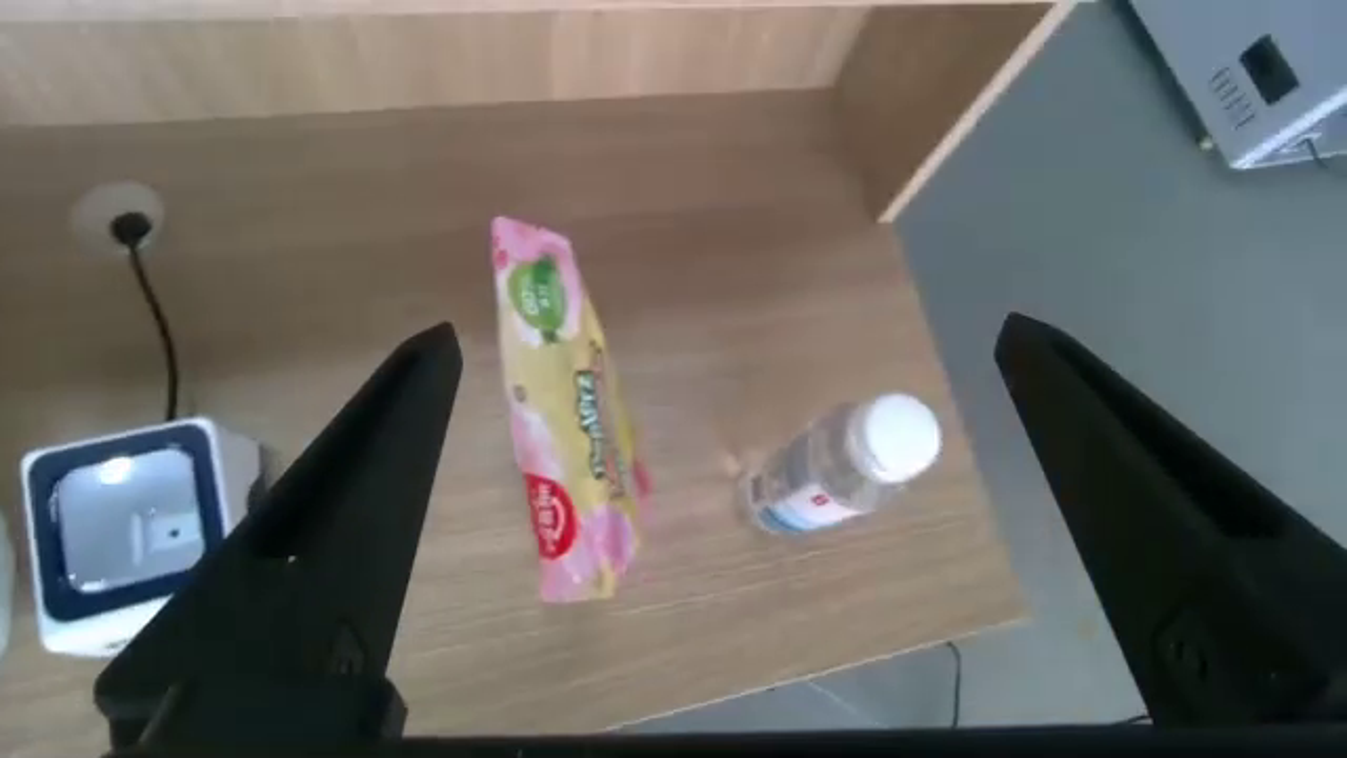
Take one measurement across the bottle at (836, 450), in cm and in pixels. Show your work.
True size ≈ 5.2 cm
Endpoints: (824, 416), (860, 513)
Size in pixels = √((860 − 824)² + (513 − 416)²) = 103 px
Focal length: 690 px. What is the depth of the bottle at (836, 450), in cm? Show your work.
Depth = focal length × true size / size in pixels = 690 × 5.2 / 103 = 34.8 cm
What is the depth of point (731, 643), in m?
0.459
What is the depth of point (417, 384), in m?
0.103
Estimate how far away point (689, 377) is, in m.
0.508
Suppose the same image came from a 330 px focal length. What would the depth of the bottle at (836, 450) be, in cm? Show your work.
Depth = focal length × true size / size in pixels = 330 × 5.2 / 103 = 16.7 cm
